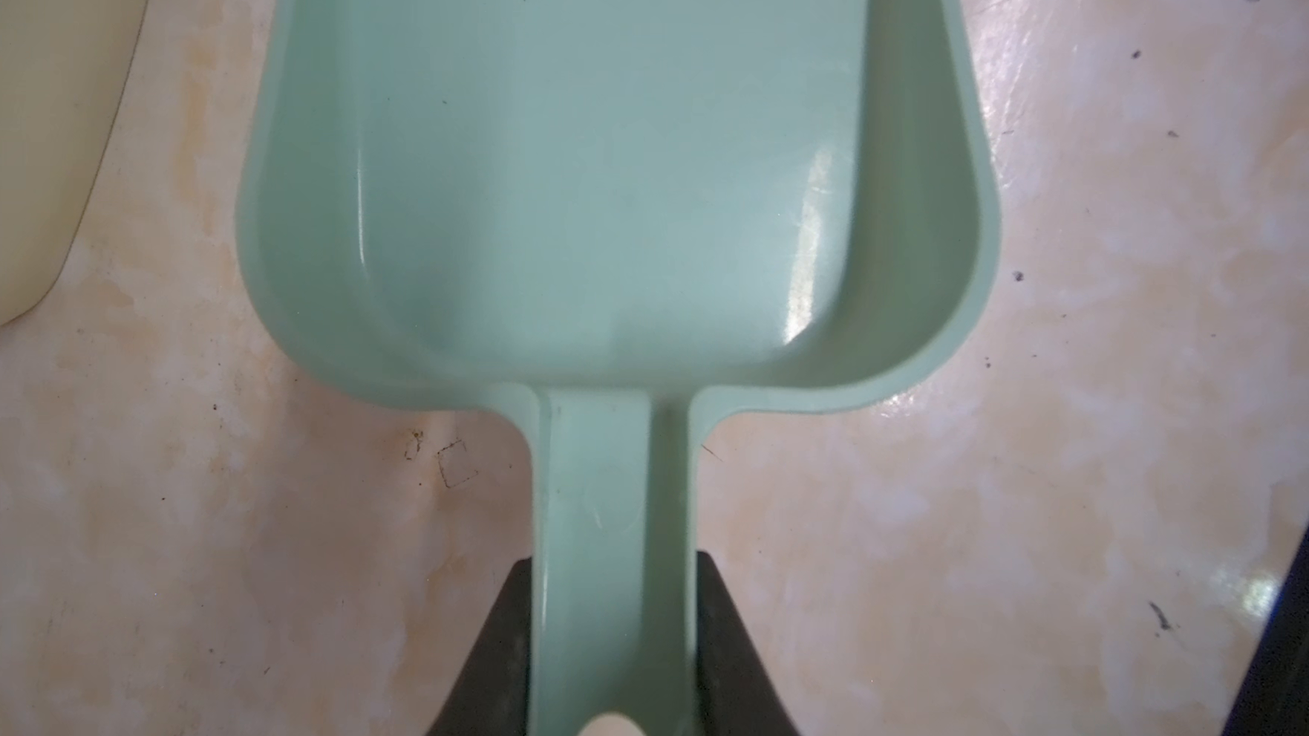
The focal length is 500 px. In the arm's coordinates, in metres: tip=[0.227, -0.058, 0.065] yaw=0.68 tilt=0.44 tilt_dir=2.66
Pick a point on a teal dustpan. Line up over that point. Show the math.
Teal dustpan: pixel (618, 194)
Spot straight below the gripper: (597, 595)
Error right in the picture ≈ -0.001 m
Error up in the picture ≈ 0.075 m
Picture right, in the arm's axes = (cos(yaw), sin(yaw)) = (cos(0.68), sin(0.68)) = (0.778, 0.629)
Picture up, in the arm's axes = (-sin(yaw), cos(yaw)) = (-0.629, 0.778)
Move = error right × picture right + error up × picture up = -0.001 × (0.778, 0.629) + 0.075 × (-0.629, 0.778) = (-0.048, 0.058) m
Target = tip + move = (0.227, -0.058) + (-0.048, 0.058) = (0.179, 0.000) m
Distance to move = √((-0.048)² + 0.058²) = 0.075 m
Lined up before the move (within 0.02 m)? 0.075 ≥ 0.02, so no
